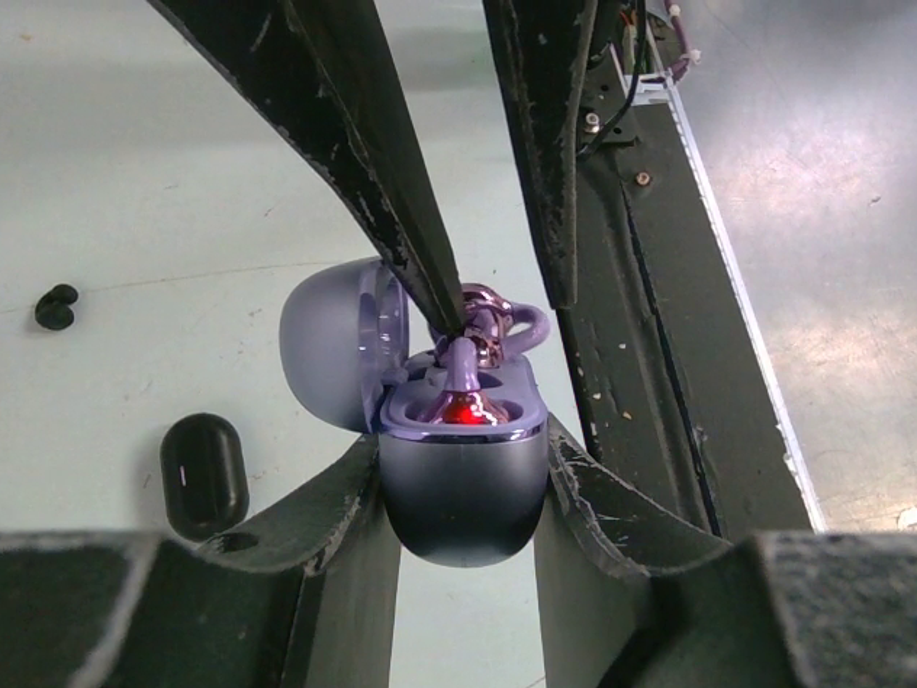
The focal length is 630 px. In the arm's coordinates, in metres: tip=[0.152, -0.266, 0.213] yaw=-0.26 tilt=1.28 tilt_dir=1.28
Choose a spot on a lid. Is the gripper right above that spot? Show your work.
Lid: pixel (327, 341)
Where the gripper would land: (472, 428)
Gap right in the image ≈ -0.027 m
Gap up in the image ≈ -0.004 m
Image right, in the arm's axes = (cos(yaw), sin(yaw)) = (cos(-0.26), sin(-0.26)) = (0.966, -0.257)
Image up, in the arm's axes = (-sin(yaw), cos(yaw)) = (0.257, 0.966)
Move = gap right · image right + gap up · image up = -0.027 · (0.966, -0.257) + (-0.004) · (0.257, 0.966) = (-0.027, 0.003) m
Target = tip + move = (0.152, -0.266) + (-0.027, 0.003) = (0.125, -0.263) m
Distance to move = √((-0.027)² + 0.003²) = 0.027 m
Lined up (within 0.02 m)? 0.027 ≥ 0.02, so no
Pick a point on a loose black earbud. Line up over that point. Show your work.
Loose black earbud: pixel (55, 305)
Where the gripper would land: (472, 428)
Gap right in the image ≈ -0.214 m
Gap up in the image ≈ 0.118 m
Image right, in the arm's axes = (cos(yaw), sin(yaw)) = (cos(-0.26), sin(-0.26)) = (0.966, -0.257)
Image up, in the arm's axes = (-sin(yaw), cos(yaw)) = (0.257, 0.966)
Move = gap right · image right + gap up · image up = -0.214 · (0.966, -0.257) + 0.118 · (0.257, 0.966) = (-0.176, 0.169) m
Target = tip + move = (0.152, -0.266) + (-0.176, 0.169) = (-0.024, -0.097) m
Distance to move = √((-0.176)² + 0.169²) = 0.244 m
Lined up before moving (within 0.02 m)? 0.244 ≥ 0.02, so no
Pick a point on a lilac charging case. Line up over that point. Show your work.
Lilac charging case: pixel (462, 494)
Where the gripper would land: (472, 428)
Gap right in the image ≈ -0.007 m
Gap up in the image ≈ -0.026 m
Image right, in the arm's axes = (cos(yaw), sin(yaw)) = (cos(-0.26), sin(-0.26)) = (0.966, -0.257)
Image up, in the arm's axes = (-sin(yaw), cos(yaw)) = (0.257, 0.966)
Move = gap right · image right + gap up · image up = -0.007 · (0.966, -0.257) + (-0.026) · (0.257, 0.966) = (-0.013, -0.023) m
Target = tip + move = (0.152, -0.266) + (-0.013, -0.023) = (0.139, -0.289) m
Distance to move = √((-0.013)² + (-0.023)²) = 0.026 m
Lined up before moving (within 0.02 m)? 0.026 ≥ 0.02, so no
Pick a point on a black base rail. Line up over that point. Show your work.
Black base rail: pixel (650, 291)
Where the gripper would land: (472, 428)
Gap right in the image ≈ 0.138 m
Gap up in the image ≈ 0.155 m
Image right, in the arm's axes = (cos(yaw), sin(yaw)) = (cos(-0.26), sin(-0.26)) = (0.966, -0.257)
Image up, in the arm's axes = (-sin(yaw), cos(yaw)) = (0.257, 0.966)
Move = gap right · image right + gap up · image up = 0.138 · (0.966, -0.257) + 0.155 · (0.257, 0.966) = (0.173, 0.114) m
Target = tip + move = (0.152, -0.266) + (0.173, 0.114) = (0.325, -0.152) m
Distance to move = √(0.173² + 0.114²) = 0.207 m
Lined up before moving (within 0.02 m)? 0.207 ≥ 0.02, so no
